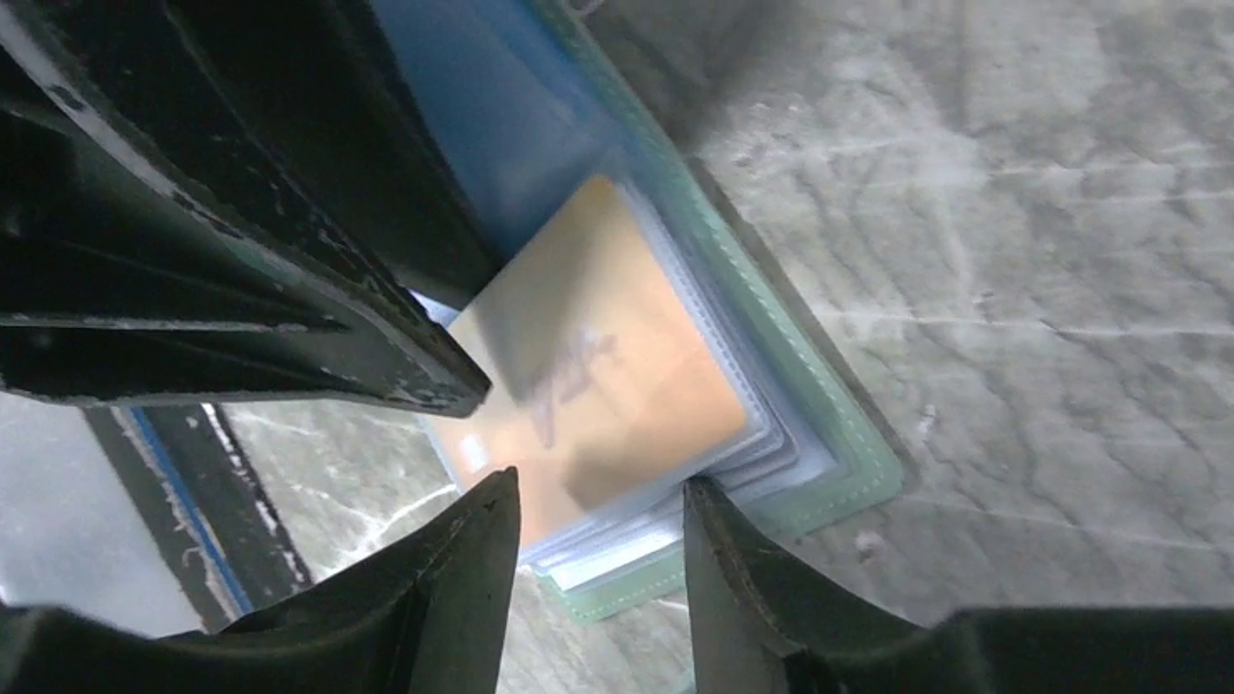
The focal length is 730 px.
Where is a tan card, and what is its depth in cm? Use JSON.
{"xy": [614, 405], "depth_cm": 14.7}
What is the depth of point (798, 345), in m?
0.137
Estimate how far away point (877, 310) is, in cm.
12.6
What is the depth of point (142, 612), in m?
0.414
